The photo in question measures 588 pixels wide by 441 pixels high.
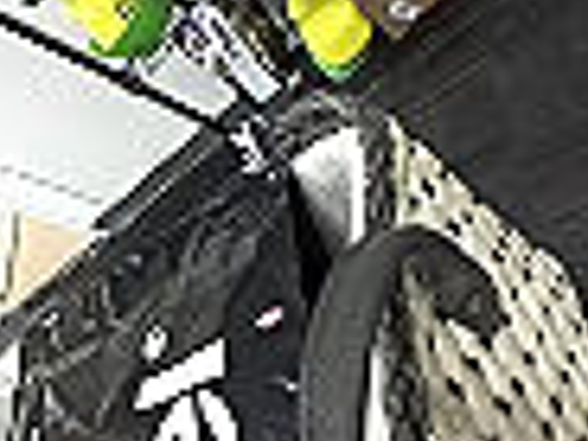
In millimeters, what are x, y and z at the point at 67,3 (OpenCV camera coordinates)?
(-382, -365, 926)

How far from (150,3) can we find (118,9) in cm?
5.5

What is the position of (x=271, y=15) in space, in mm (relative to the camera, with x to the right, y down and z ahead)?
(-57, -490, 1371)

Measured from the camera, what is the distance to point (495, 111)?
1.164 m

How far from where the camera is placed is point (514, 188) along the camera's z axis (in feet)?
3.550

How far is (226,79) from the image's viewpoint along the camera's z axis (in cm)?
133.9

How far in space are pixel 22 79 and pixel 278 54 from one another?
30.44 inches

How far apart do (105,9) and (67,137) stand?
94.4 cm

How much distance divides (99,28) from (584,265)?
2.958 feet

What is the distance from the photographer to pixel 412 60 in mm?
1358

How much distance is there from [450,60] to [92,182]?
1298 mm

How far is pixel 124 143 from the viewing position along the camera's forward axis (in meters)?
1.851

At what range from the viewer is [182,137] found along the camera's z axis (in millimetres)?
1868

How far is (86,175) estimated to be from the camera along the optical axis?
6.403 ft

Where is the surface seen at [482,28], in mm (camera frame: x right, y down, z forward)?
(394, -403, 1246)

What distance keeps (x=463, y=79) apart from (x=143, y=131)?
1022 mm

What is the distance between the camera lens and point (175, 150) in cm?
192.4

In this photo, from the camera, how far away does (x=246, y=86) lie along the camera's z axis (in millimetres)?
1332
